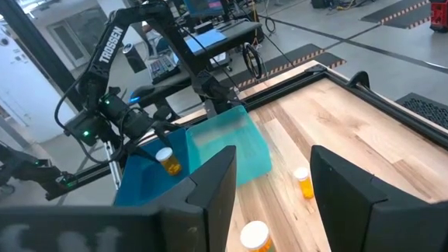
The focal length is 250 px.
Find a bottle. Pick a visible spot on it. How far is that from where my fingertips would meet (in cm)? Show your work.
Where the fingertips would meet: pixel (272, 158), depth: about 10.9 cm
Bottle: pixel (165, 157), depth: about 66.2 cm
Ahead = object depth - fingertip depth = 66.2 - 10.9 = 55.3 cm
Right of the fingertips: about -22.7 cm
Down from the fingertips: about 9.2 cm
Total distance = sqrt(ahead^2 + right^2 + down^2) = sqrt(55.3^2 + (-22.7)^2 + 9.2^2) = 60.5 cm
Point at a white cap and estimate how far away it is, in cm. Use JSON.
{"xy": [254, 236], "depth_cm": 38.9}
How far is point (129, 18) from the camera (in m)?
0.61
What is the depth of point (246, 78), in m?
3.35
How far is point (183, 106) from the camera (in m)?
3.24
